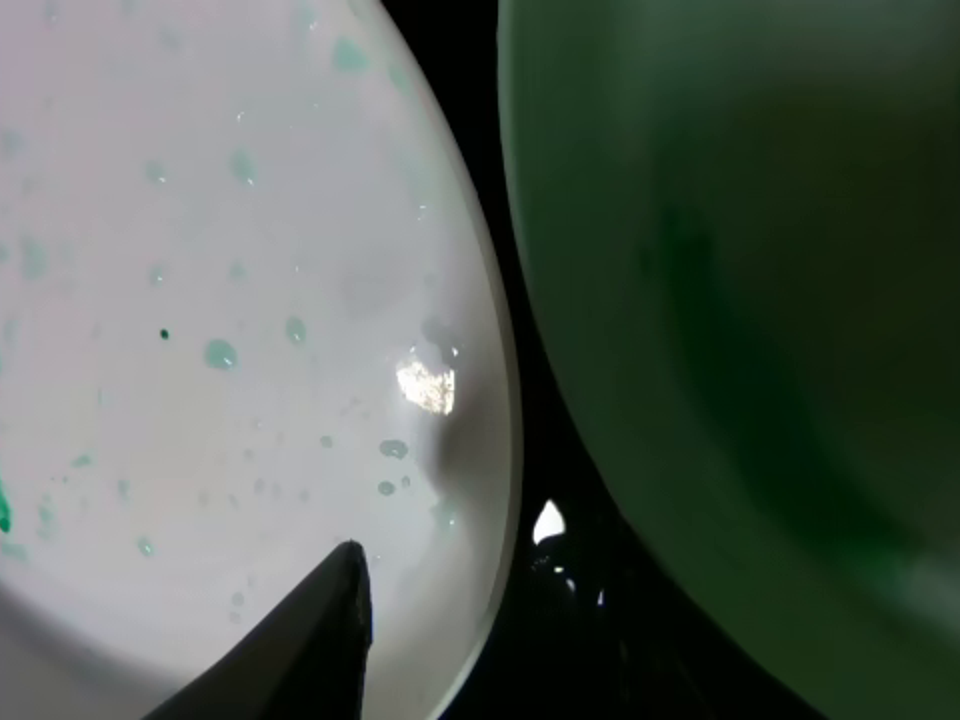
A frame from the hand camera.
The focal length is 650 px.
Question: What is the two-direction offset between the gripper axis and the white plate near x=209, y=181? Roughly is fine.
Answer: left by 0.04 meters, up by 0.05 meters

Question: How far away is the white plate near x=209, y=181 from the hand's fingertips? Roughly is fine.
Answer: around 0.07 meters

